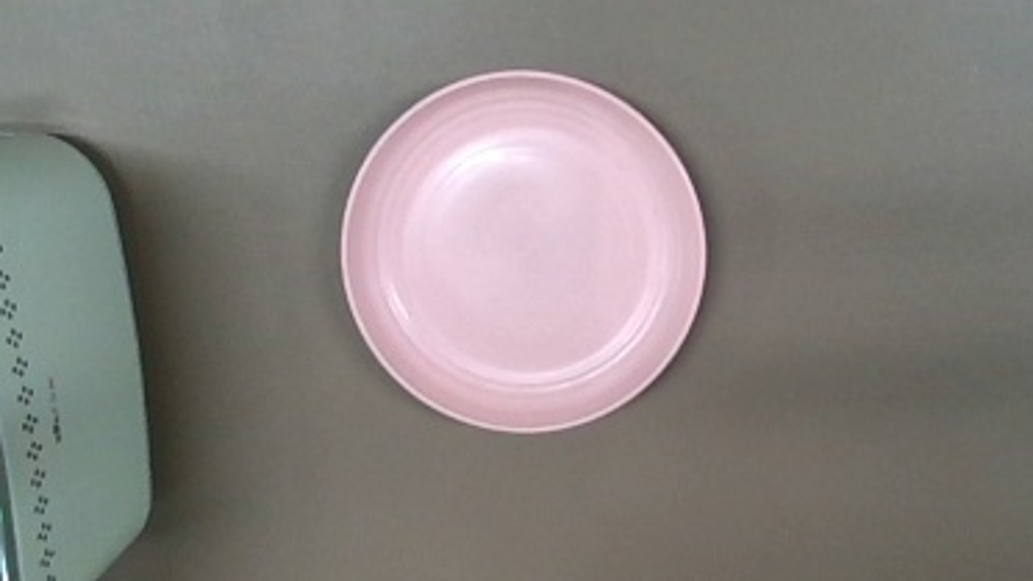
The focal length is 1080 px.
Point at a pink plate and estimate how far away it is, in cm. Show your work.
Pixel: (520, 251)
Opposite edges: (342, 252), (703, 252)
Size in the image = 703 - 342 = 361 px
Actual size ~ 19.9 cm
Distance = focal length * actual size / size in the image = 1080 * 19.9 / 361 = 59.5 cm
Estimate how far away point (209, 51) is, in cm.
58.5
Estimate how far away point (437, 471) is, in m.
0.640
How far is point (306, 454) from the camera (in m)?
0.638
